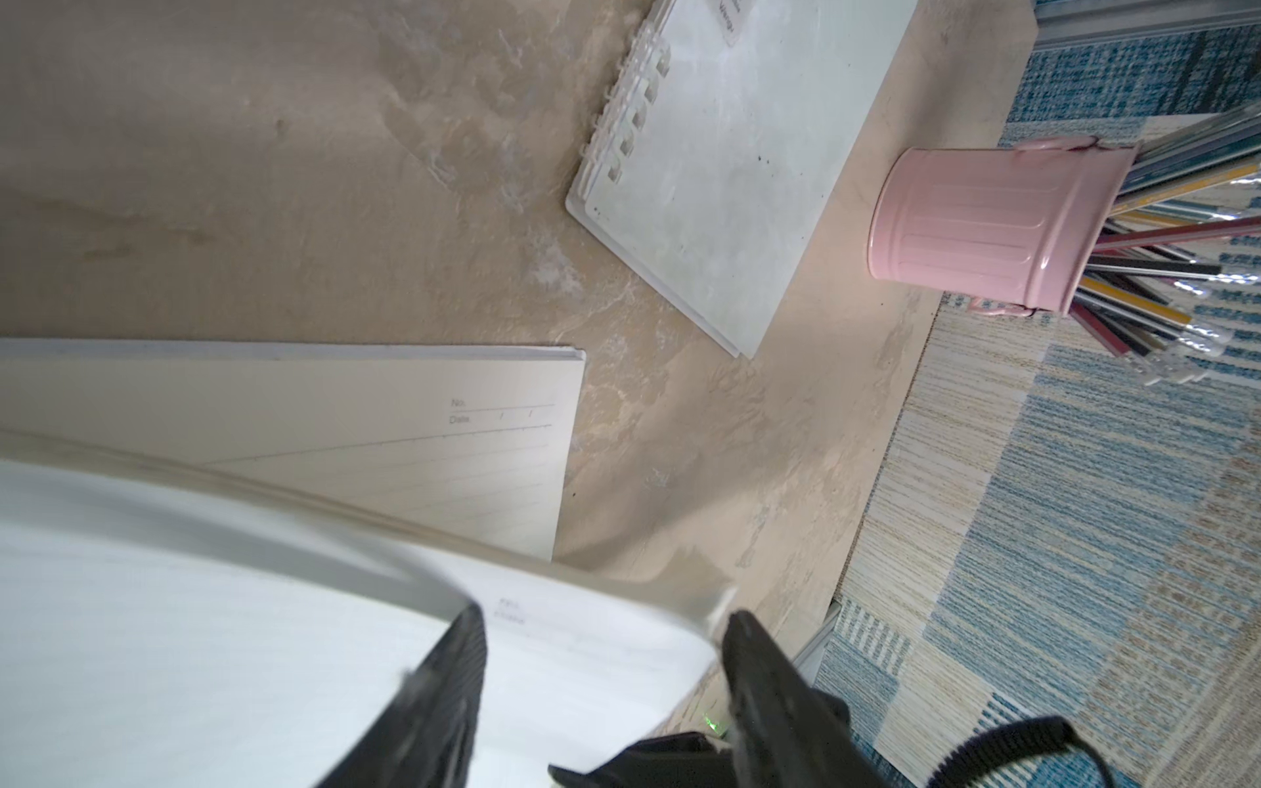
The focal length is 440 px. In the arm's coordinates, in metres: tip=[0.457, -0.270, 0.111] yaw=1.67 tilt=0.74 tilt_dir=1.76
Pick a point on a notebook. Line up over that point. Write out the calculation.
Notebook: at (716, 152)
Going straight down, the gripper lands at: (447, 462)
Gap right in the image ≈ 0.124 m
Gap up in the image ≈ 0.093 m
Image right, in the arm's axes = (cos(yaw), sin(yaw)) = (cos(1.67), sin(1.67)) = (-0.099, 0.995)
Image up, in the arm's axes = (-sin(yaw), cos(yaw)) = (-0.995, -0.099)
Move = gap right × image right + gap up × image up = 0.124 × (-0.099, 0.995) + 0.093 × (-0.995, -0.099) = (-0.105, 0.114) m
New position = tip + move = (0.457, -0.270) + (-0.105, 0.114) = (0.352, -0.156) m
Length of the move = √((-0.105)² + 0.114²) = 0.155 m
Already lined up (within 0.02 m)? 0.155 ≥ 0.02, so no
